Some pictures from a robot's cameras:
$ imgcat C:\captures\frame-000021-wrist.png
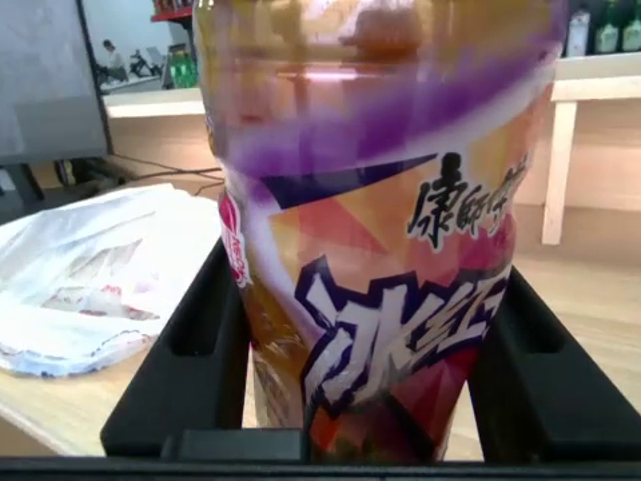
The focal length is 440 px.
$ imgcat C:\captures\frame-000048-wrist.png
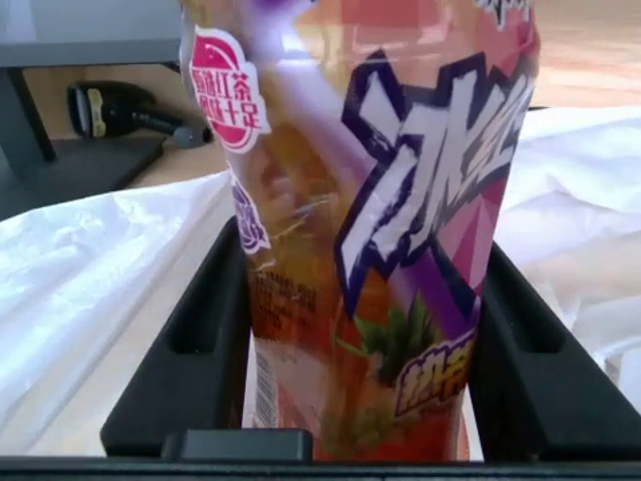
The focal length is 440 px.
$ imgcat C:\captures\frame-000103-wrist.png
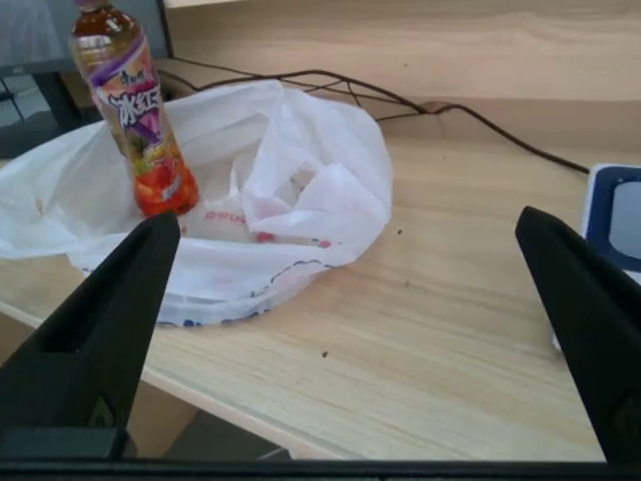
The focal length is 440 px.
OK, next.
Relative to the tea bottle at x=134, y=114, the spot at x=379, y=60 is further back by 23 cm.
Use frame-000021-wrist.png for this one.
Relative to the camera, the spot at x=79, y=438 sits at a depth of 35 cm.
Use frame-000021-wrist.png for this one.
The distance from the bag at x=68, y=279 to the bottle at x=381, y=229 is 61 cm.
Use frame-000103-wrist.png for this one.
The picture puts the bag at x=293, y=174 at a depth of 38 cm.
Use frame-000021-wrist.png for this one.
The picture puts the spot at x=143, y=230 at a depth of 62 cm.
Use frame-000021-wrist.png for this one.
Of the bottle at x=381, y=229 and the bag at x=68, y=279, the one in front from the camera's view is the bottle.
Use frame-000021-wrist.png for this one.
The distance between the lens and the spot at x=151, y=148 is 88 cm.
